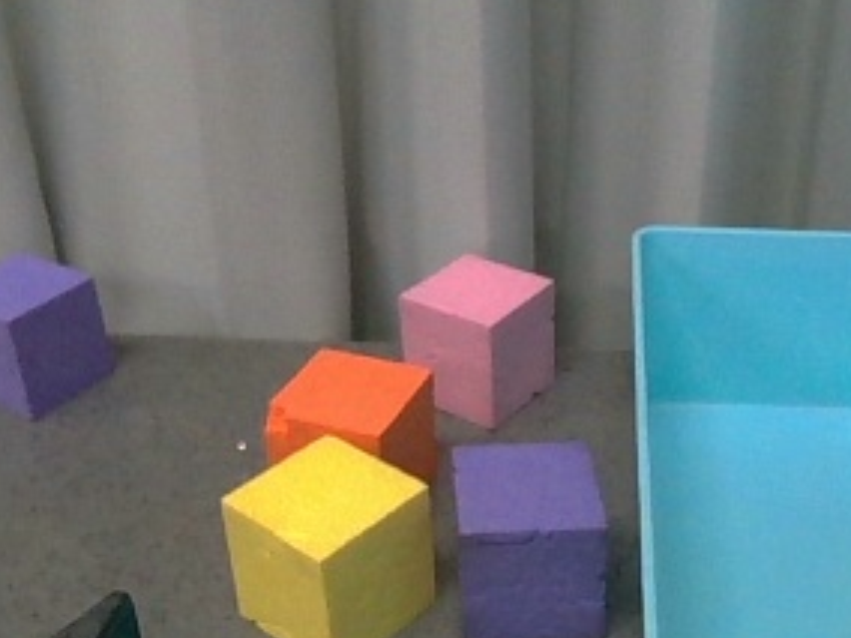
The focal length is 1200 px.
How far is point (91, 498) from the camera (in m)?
0.576
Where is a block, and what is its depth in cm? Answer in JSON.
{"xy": [334, 555], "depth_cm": 44.2}
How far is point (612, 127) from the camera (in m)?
0.679
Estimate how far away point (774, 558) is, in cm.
52.9
